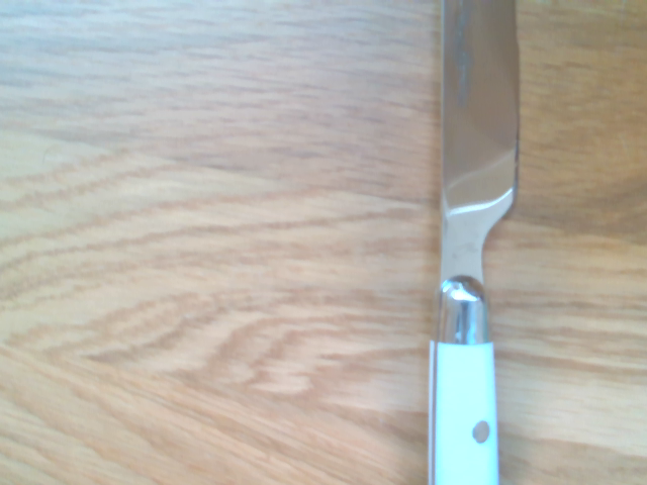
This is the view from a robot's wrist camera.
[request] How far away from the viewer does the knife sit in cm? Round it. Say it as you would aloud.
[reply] fourteen centimetres
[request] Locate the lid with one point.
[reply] no lid in this image
